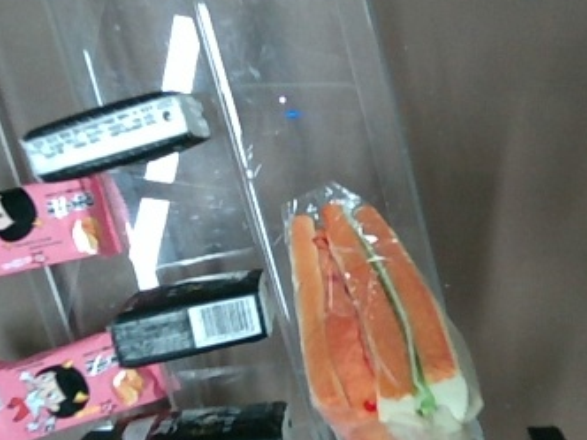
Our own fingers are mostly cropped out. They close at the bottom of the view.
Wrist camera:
how far left or right do the fingers have to go to be in line with the sandwich seen at (375, 352)
A rough figure will do.
Right: 10mm.
How far ahead of the fingertips is the sandwich seen at (375, 352), measured along the gripper's pointing direction? A rough figure will do.
78mm.
